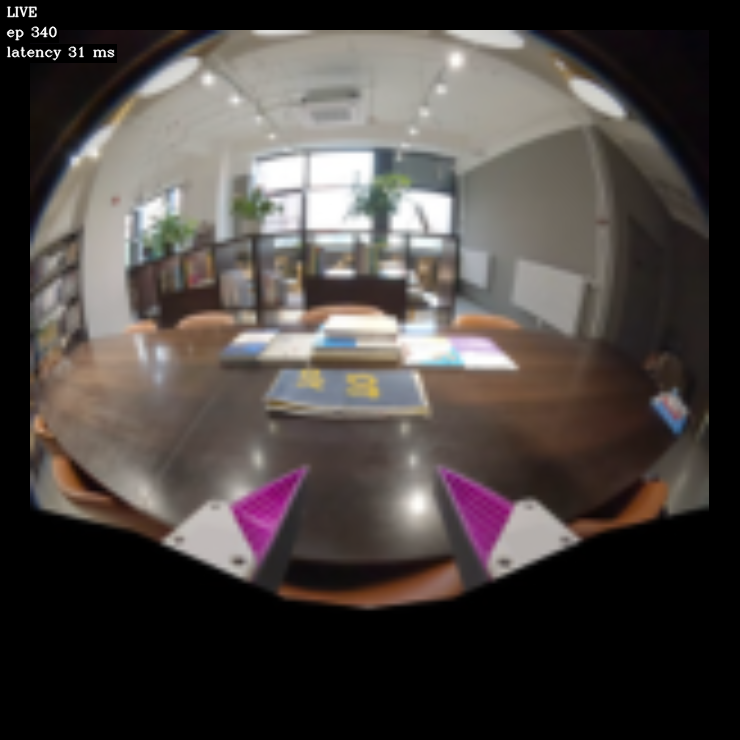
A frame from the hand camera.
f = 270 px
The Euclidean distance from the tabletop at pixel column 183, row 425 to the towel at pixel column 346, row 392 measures 39.9 cm.
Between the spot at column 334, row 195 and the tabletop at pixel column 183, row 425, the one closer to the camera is the tabletop at pixel column 183, row 425.
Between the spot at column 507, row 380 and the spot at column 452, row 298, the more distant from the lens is the spot at column 452, row 298.
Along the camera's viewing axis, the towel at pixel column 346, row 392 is 60.5 cm out.
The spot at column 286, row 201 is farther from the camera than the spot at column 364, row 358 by 435.3 cm.
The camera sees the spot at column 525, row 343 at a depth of 99.7 cm.
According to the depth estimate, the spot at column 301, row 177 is 484.5 cm from the camera.
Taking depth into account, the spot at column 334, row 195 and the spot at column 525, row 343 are 586.4 cm apart.
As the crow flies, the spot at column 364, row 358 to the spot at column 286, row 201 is 618.3 cm.
